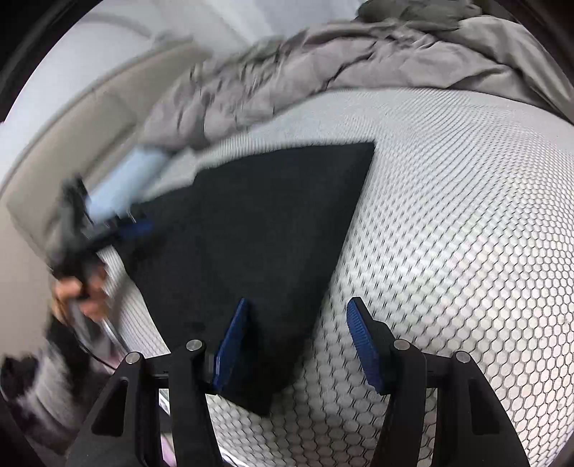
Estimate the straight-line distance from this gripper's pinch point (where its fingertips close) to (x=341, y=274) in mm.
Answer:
47

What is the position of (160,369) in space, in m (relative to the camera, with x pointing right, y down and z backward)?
(-0.049, 0.046, -0.060)

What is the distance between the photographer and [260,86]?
1.720ft

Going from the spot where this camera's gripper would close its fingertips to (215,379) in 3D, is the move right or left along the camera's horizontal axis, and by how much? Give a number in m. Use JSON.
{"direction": "left", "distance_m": 0.028}

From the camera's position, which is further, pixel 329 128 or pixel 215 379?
pixel 329 128

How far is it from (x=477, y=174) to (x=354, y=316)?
194 mm

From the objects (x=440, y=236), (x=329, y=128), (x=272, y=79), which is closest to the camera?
(x=440, y=236)

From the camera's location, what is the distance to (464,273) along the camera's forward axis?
116 mm

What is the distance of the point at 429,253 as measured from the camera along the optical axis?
0.452 feet

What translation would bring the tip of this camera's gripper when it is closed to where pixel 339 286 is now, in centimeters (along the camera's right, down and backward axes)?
(3.2, -0.6, -2.4)

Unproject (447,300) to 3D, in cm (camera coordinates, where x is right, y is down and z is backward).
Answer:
(9.9, 3.6, -11.3)

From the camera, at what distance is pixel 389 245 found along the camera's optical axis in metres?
0.156

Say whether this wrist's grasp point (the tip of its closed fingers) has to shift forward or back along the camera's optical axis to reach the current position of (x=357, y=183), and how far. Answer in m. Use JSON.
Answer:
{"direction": "forward", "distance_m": 0.069}

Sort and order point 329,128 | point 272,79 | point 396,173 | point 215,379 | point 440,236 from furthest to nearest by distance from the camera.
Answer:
point 272,79 → point 329,128 → point 396,173 → point 440,236 → point 215,379

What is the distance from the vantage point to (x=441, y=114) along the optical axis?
239mm

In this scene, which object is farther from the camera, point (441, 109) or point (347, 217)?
point (441, 109)

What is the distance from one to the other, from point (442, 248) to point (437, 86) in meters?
0.413

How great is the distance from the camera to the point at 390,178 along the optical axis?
0.653 ft

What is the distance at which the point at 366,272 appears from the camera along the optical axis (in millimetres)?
151

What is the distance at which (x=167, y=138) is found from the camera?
699 mm

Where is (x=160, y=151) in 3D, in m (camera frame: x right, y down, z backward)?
(-0.562, -0.390, -0.746)

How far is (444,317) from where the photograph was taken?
108 mm

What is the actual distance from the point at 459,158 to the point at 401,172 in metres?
0.075

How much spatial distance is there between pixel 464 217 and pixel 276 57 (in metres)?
0.805

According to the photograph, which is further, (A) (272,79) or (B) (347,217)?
(A) (272,79)

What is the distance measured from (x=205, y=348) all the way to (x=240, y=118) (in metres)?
0.629

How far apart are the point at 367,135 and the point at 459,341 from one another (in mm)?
273
